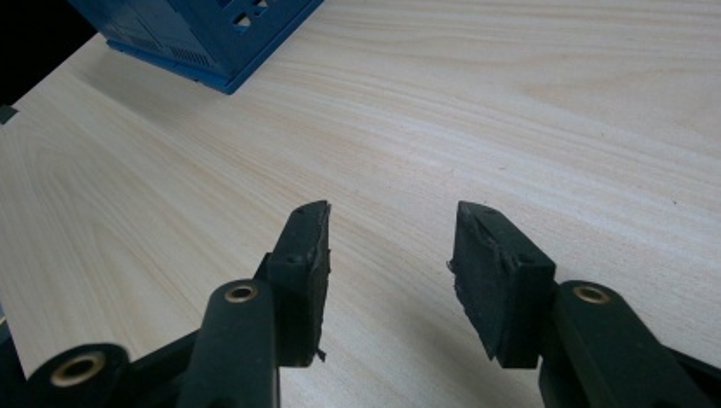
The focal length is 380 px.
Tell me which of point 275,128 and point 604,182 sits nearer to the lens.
point 604,182
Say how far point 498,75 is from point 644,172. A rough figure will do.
78 millimetres
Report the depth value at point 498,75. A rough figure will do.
180 millimetres
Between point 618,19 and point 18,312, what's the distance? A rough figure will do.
347 millimetres
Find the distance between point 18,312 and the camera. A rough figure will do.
211 millimetres
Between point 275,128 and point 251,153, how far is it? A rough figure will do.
20 millimetres
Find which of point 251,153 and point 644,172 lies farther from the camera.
point 251,153
